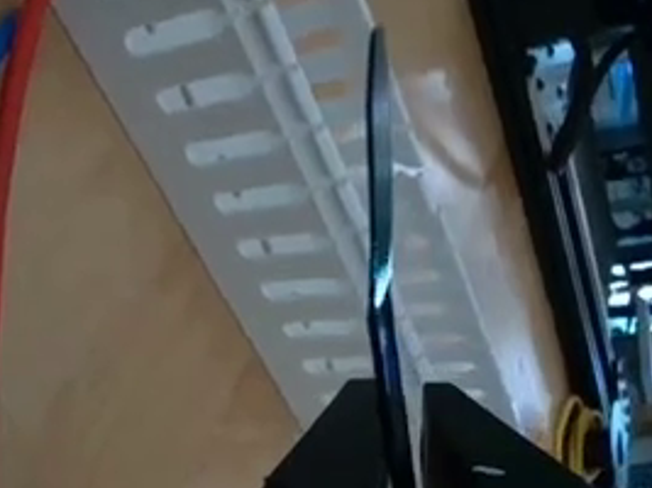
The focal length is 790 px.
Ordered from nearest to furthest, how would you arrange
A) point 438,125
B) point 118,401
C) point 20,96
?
1. point 20,96
2. point 118,401
3. point 438,125

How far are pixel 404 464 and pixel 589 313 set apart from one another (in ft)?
1.750

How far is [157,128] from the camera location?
178 mm

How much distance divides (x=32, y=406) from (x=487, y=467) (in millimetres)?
112

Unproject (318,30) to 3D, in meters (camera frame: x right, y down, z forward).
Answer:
(-0.002, -0.053, 0.201)

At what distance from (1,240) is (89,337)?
0.109 feet

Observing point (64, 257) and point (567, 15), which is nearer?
point (64, 257)

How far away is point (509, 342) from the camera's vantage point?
44.4 centimetres

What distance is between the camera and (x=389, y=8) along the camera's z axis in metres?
0.339

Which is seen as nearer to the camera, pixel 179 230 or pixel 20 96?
pixel 20 96

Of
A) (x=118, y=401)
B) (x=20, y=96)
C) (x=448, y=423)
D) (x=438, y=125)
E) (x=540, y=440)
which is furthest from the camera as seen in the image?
(x=540, y=440)

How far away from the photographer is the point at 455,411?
88 mm

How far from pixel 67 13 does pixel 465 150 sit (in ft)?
0.915

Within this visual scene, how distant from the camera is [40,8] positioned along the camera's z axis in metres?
0.153

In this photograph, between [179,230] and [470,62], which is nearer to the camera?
[179,230]

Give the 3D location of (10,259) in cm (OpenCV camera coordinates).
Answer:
(-6.2, 0.3, 15.5)

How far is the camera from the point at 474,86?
1.443 feet

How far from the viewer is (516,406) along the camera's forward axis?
44.8cm

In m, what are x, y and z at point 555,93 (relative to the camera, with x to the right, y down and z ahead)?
(0.140, -0.092, 0.492)

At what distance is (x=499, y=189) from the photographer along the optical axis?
46.5 centimetres

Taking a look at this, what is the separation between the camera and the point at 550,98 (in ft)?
1.596

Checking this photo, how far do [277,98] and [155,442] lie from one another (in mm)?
87

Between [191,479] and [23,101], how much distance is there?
0.101 metres
